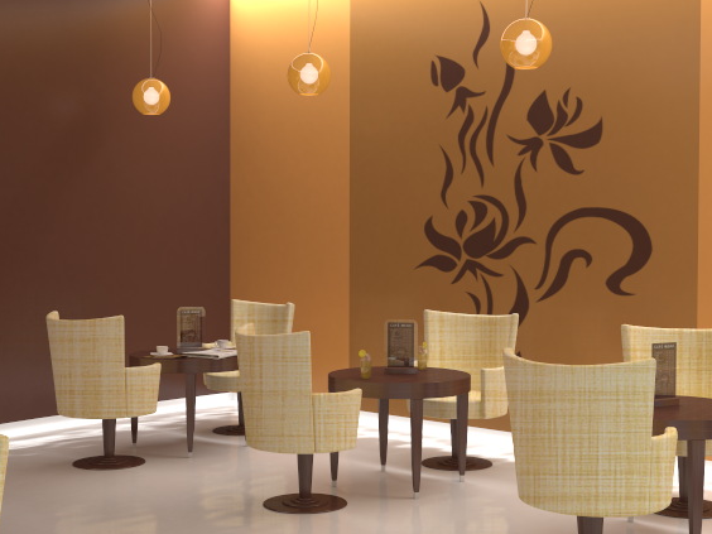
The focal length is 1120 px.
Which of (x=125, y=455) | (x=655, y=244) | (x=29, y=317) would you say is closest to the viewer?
(x=655, y=244)

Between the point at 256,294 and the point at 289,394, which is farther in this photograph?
the point at 256,294

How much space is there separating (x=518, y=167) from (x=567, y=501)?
384 cm

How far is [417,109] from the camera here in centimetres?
874

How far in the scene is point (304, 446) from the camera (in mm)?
6019

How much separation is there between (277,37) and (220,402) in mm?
3358

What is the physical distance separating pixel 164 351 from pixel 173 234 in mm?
2188

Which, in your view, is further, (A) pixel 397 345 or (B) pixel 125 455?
(B) pixel 125 455

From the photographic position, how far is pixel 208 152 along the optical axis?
10112 mm

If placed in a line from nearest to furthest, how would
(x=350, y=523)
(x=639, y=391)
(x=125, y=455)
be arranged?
(x=639, y=391) → (x=350, y=523) → (x=125, y=455)

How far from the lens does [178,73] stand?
388 inches

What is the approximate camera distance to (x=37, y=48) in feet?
28.7

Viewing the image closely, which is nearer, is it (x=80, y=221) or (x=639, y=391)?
(x=639, y=391)

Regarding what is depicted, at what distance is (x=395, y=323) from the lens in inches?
271

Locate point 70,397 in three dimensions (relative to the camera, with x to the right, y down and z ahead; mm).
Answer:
(-1840, 838, 7243)

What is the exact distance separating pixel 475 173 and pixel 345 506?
3.06 metres

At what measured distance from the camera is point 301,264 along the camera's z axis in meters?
9.67

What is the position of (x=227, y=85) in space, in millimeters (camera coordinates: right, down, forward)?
(-1169, -1660, 10262)

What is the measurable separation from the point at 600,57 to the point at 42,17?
431 centimetres

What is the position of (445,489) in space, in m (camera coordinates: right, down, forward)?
(0.54, 1.34, 6.74)

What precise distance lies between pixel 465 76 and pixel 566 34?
91 cm

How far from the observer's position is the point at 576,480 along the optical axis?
4.64 meters

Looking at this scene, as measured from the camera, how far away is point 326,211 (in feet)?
31.0
